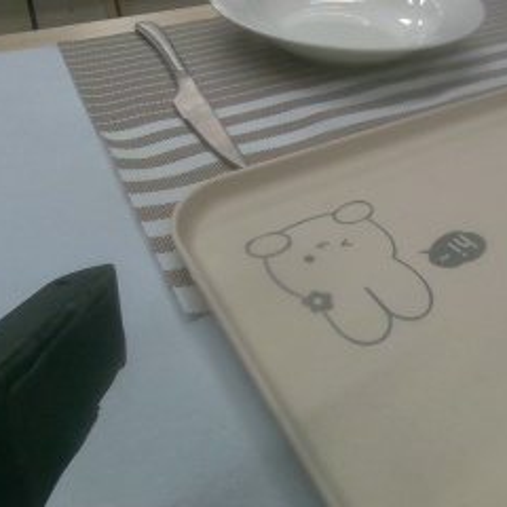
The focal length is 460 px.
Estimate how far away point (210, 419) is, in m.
0.155
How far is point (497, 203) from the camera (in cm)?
23.5
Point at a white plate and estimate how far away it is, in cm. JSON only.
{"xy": [332, 30], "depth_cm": 37.5}
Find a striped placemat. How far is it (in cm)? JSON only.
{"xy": [290, 102], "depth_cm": 30.1}
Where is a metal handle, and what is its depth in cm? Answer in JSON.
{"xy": [148, 30], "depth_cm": 37.0}
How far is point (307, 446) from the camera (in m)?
0.148
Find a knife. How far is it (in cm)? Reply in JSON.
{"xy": [191, 102], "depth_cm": 29.4}
